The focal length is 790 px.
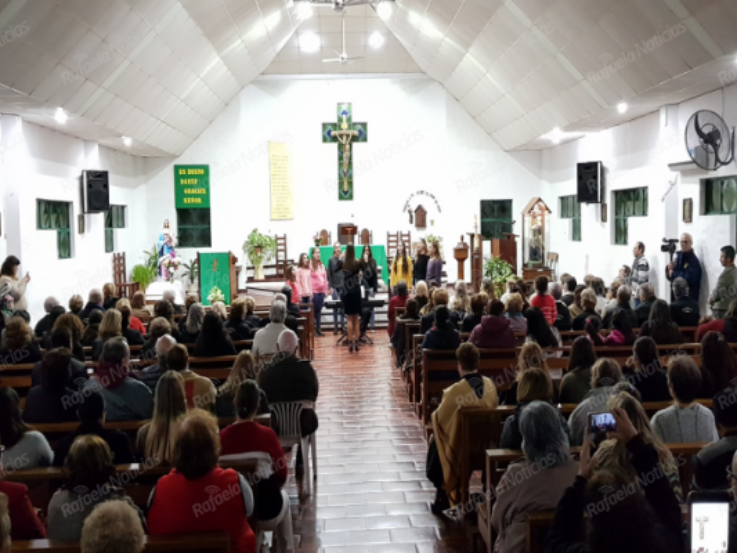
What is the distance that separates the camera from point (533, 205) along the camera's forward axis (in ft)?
52.7

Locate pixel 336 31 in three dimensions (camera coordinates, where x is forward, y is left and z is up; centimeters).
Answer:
(1720, 69, 533)

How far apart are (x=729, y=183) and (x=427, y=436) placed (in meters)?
6.01

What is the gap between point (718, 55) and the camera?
8.34m

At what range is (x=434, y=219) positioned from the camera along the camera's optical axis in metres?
19.6

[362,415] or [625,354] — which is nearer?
[625,354]

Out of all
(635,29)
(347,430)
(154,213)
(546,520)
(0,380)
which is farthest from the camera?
(154,213)

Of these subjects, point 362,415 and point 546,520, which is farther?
point 362,415

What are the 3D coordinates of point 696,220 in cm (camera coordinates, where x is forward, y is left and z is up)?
(1113, -458, 78)

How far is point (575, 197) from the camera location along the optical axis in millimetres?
17232

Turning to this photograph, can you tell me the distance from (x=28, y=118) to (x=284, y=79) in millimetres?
8402

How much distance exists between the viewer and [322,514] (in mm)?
5161

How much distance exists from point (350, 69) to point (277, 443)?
16.0 metres

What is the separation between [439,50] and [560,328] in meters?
9.23

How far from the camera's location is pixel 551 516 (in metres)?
3.04

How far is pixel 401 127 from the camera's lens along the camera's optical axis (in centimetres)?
1948

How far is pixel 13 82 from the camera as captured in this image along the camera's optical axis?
8.96 meters

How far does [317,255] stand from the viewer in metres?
13.9

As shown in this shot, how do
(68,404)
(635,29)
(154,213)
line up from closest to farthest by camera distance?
(68,404) < (635,29) < (154,213)

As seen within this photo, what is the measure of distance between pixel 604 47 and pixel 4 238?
28.3 feet

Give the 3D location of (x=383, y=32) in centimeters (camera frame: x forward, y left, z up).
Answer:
(1764, -34, 543)

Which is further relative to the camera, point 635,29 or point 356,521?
point 635,29

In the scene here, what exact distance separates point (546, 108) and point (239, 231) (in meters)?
8.33
